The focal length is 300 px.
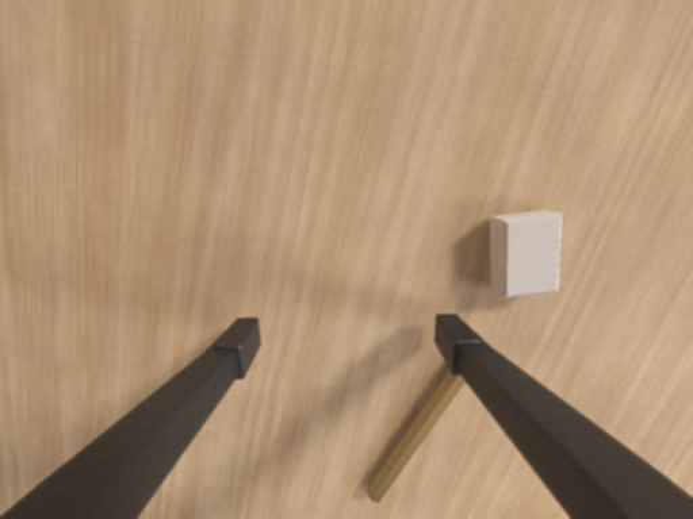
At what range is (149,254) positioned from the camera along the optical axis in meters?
0.113

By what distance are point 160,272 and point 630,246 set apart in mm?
176

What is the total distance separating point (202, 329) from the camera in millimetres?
120

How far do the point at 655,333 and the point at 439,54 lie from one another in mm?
135

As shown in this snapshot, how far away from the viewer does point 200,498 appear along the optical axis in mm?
142

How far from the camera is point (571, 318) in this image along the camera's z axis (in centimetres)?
11.9

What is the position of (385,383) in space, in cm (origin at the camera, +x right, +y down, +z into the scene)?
(1.6, 5.2, 12.6)

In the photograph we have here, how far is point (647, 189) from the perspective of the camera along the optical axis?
10.6cm

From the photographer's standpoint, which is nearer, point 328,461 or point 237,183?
point 237,183

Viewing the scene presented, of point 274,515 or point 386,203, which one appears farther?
point 274,515

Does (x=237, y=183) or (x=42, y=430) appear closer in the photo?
(x=237, y=183)

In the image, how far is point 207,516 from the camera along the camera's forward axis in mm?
145

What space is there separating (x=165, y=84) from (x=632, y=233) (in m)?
0.171

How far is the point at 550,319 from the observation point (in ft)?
0.390

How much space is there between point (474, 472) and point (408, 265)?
0.105 metres

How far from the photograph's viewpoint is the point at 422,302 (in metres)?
0.117

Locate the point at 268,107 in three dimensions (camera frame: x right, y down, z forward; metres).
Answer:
(-0.026, -0.051, 0.100)
